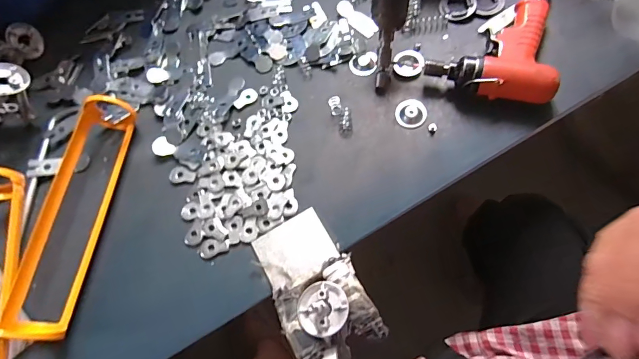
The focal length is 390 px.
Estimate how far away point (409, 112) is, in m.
0.45
